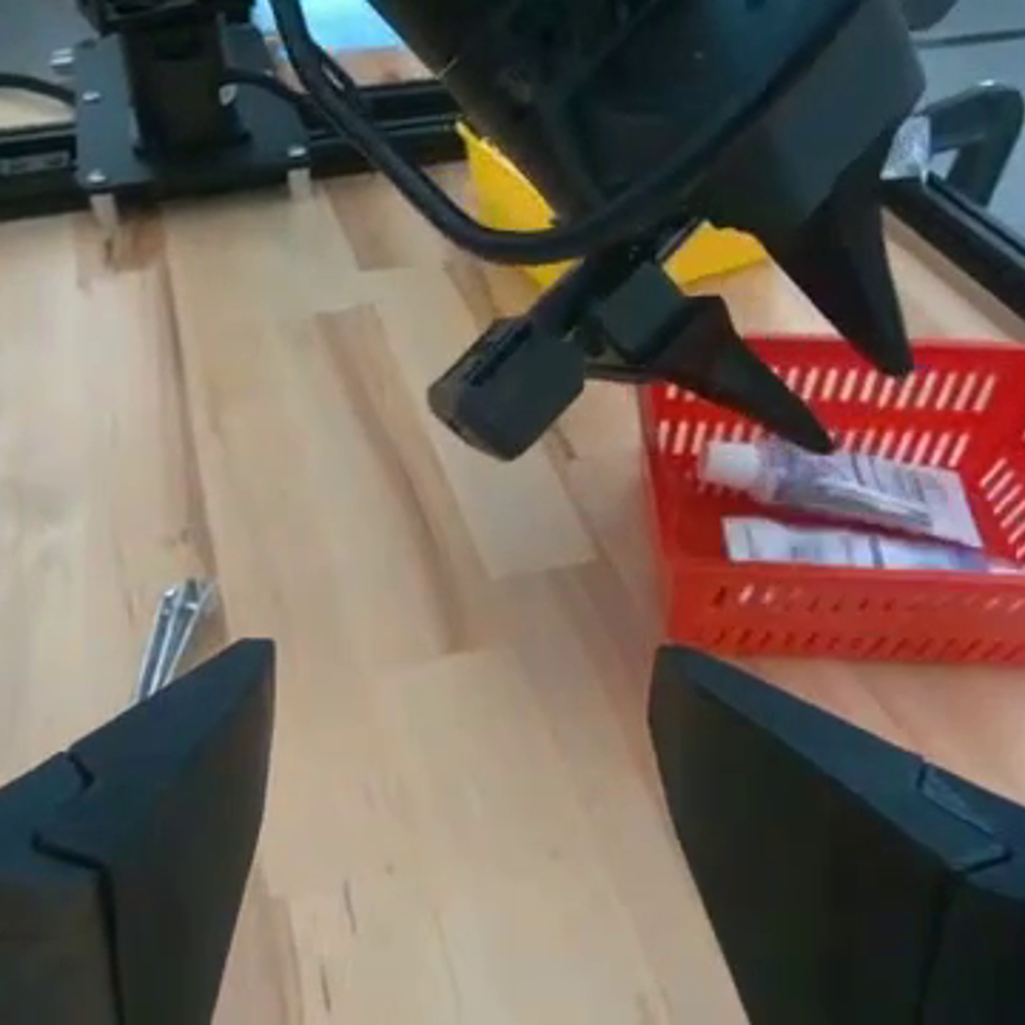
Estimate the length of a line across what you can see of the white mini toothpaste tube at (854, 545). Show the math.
Real span ≈ 8.6 cm
Edges: (726, 539), (974, 551)
Span in pixels = √((974 − 726)² + (551 − 539)²) = 248 px
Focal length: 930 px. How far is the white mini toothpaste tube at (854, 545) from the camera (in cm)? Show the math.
Depth = focal length × real span / span in pixels = 930 × 8.6 / 248 = 32.2 cm
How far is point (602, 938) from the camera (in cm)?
24.2
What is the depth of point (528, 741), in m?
0.28
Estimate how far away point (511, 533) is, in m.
0.34
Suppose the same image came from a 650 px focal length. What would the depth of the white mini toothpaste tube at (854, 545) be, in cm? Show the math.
Depth = focal length × real span / span in pixels = 650 × 8.6 / 248 = 22.5 cm
